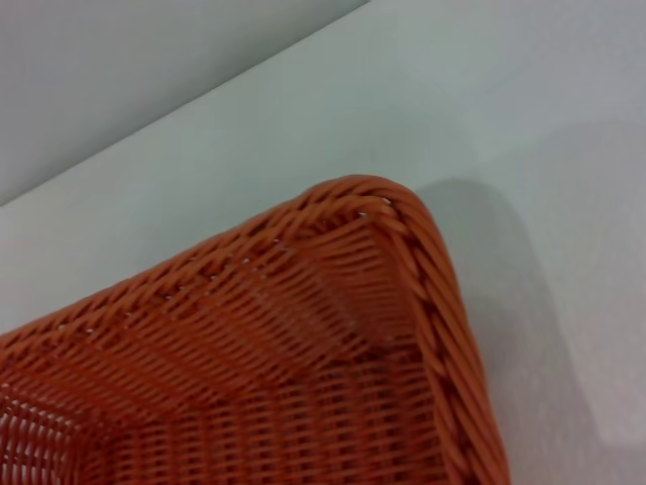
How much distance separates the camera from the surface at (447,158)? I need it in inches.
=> 11.7 in or so.
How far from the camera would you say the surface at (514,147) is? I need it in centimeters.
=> Close to 28.2 cm.
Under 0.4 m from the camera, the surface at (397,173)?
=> yes
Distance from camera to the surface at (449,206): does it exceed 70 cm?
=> no
